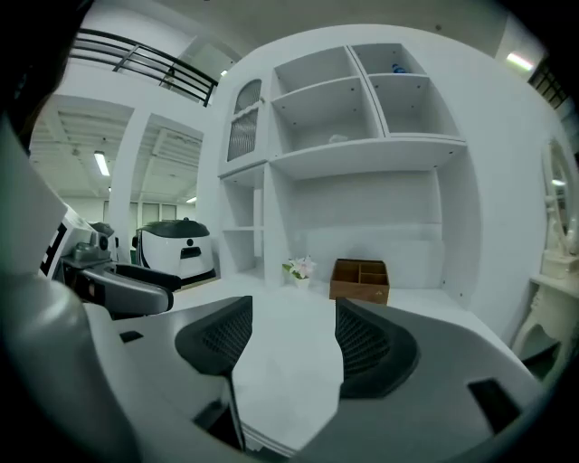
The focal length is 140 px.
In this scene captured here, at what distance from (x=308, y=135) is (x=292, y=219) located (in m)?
0.48

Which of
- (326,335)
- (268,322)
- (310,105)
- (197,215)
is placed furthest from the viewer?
(197,215)

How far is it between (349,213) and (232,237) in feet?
1.91

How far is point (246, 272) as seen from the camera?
71.1 cm

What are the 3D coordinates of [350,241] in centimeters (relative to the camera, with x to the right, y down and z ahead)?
(28.1, 5.3, 61.3)

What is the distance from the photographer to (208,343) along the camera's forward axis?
47 millimetres

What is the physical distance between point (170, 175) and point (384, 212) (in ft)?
14.53

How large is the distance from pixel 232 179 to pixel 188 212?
5.58m

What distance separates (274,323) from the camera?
31.8 cm

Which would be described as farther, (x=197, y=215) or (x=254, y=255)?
(x=197, y=215)

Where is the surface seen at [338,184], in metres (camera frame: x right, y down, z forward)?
(0.234, -0.228, 0.628)

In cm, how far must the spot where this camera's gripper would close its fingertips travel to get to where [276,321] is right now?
29.4

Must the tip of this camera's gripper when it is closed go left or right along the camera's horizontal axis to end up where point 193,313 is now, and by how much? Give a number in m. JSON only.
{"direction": "left", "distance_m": 0.043}

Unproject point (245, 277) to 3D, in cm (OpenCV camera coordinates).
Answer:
(-22.9, 23.5, 65.2)

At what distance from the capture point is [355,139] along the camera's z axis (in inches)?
21.87

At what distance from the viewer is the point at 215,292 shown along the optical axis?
46.8 cm

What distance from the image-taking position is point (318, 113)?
547 millimetres

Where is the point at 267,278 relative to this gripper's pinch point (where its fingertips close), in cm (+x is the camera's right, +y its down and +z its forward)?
(-8.1, 12.7, 38.2)

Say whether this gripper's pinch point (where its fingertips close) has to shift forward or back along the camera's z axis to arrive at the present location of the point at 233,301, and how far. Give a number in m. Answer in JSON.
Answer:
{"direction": "back", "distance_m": 0.026}

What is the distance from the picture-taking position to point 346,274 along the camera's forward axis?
0.51 metres

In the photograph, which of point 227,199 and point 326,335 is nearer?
point 326,335

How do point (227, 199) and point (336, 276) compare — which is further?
point (227, 199)

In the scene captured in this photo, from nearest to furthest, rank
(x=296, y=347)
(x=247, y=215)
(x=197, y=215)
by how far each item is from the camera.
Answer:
(x=296, y=347)
(x=247, y=215)
(x=197, y=215)

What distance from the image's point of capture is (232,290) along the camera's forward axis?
19.61 inches

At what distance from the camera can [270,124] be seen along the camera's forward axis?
1.579 feet

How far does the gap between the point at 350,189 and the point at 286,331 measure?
616 millimetres

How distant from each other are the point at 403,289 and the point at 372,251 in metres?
0.21
